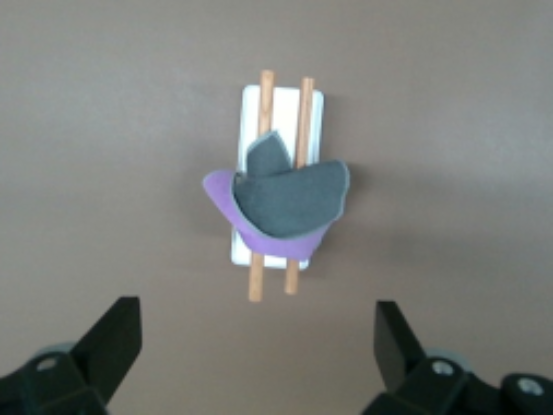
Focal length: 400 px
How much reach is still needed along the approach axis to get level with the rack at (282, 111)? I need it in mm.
Approx. 378 mm
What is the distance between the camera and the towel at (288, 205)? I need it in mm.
Approx. 413 mm
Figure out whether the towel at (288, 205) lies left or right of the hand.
Right
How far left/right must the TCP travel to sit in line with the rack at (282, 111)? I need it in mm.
6 mm right
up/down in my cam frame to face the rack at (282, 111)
Up
